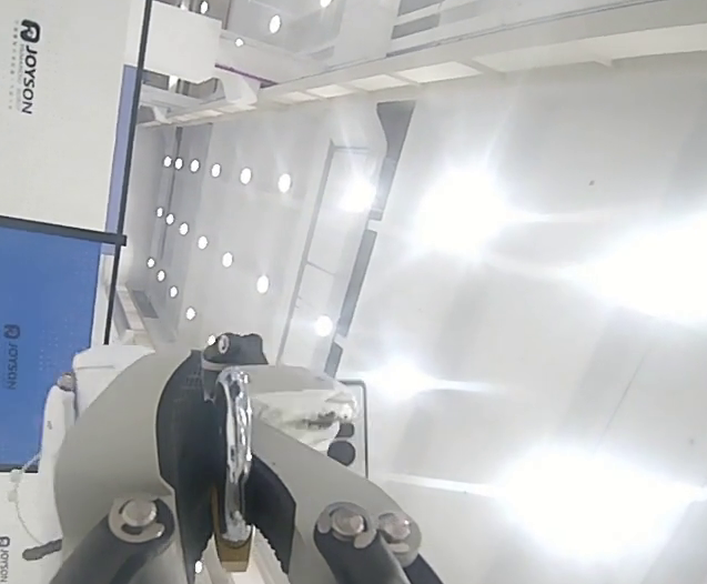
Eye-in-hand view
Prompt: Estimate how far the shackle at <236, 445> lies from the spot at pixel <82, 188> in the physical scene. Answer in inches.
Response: It comes to 122.8 in.

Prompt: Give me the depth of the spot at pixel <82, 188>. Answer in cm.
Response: Maybe 281.5 cm.

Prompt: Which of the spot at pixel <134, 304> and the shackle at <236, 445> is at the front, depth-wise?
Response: It looks like the shackle at <236, 445> is nearer.

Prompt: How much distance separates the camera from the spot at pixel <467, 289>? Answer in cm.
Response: I'd estimate 405.9 cm.

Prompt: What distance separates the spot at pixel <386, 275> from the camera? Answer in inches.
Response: 188.6 in or so.

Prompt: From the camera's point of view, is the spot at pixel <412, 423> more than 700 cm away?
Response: no

